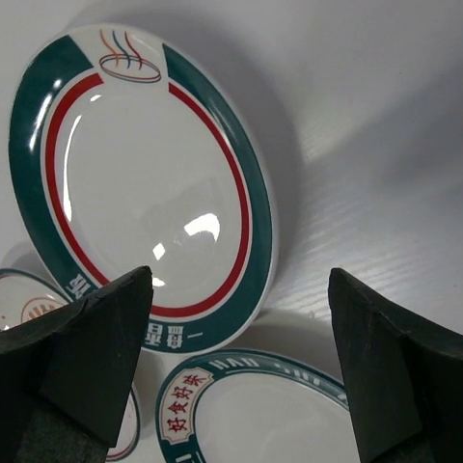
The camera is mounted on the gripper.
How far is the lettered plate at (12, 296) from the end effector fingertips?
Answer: 29.5 centimetres
